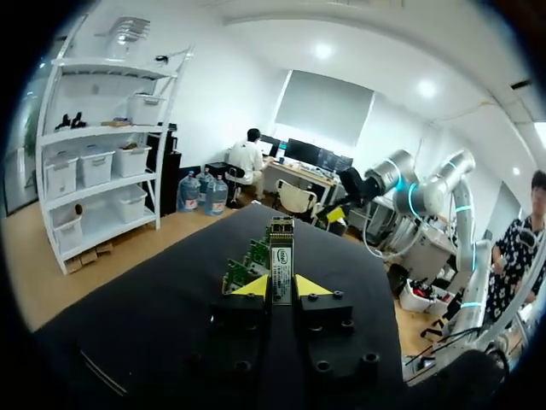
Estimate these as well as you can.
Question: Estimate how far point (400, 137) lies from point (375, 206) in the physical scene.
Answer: That's roughly 1.31 metres.

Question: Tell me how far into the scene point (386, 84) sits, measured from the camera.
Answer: Around 1.93 metres.

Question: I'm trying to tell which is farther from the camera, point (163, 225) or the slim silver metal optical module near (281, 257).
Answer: Point (163, 225), by depth.

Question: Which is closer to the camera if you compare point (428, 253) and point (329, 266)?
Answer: Point (329, 266) is in front.

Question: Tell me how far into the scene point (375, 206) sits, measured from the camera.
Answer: I'd estimate 2.56 metres.

